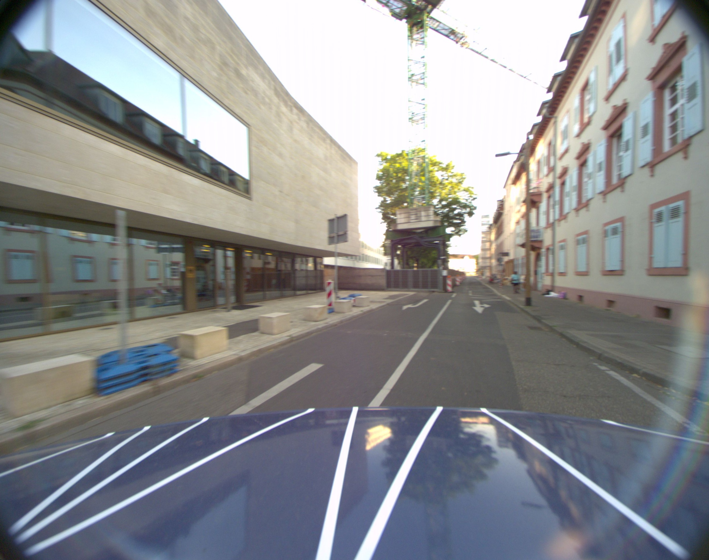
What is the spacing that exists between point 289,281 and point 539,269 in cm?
2231

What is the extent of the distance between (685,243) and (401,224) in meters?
21.9

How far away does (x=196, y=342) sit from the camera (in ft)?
15.1

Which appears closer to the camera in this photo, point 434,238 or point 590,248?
point 590,248

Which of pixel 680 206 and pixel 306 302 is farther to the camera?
pixel 306 302

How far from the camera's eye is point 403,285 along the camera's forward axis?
2237 cm

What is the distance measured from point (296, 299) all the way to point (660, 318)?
49.2 feet

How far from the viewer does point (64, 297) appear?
55.3 ft

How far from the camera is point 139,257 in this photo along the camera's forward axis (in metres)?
21.9

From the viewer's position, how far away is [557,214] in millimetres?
14511

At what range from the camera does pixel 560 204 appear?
14.2m

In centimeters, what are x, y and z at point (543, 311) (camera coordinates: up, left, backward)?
(-116, -763, -1013)

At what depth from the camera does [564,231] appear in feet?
44.7

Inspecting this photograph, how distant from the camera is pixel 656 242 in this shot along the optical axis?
268 inches

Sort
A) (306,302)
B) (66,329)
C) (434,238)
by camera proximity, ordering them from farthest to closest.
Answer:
(434,238), (306,302), (66,329)

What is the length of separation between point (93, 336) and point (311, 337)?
563 centimetres

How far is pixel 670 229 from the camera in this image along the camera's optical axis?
6347mm

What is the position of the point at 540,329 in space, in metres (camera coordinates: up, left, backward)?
(-1.41, -5.55, -7.48)

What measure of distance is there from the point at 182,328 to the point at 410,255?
39983 millimetres

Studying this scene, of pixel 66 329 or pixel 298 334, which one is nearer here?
pixel 298 334

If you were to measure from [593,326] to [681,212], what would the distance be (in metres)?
3.33

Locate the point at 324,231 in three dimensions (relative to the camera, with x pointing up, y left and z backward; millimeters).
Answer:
(3112, 1914, -15205)

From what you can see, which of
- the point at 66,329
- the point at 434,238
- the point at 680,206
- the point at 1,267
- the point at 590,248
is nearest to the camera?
the point at 680,206
